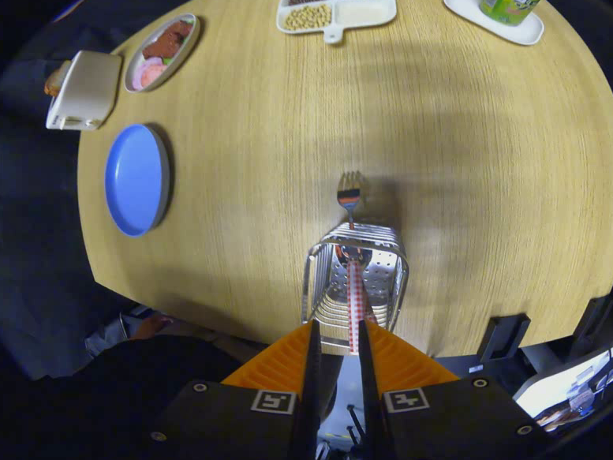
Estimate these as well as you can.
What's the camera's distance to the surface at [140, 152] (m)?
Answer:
0.355
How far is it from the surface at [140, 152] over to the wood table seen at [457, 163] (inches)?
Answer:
18.2
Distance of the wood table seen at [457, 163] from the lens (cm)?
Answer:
21.7
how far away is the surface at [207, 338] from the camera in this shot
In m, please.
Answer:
0.384
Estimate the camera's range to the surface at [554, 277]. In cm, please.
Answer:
19.4
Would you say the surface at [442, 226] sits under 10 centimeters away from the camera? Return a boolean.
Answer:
false
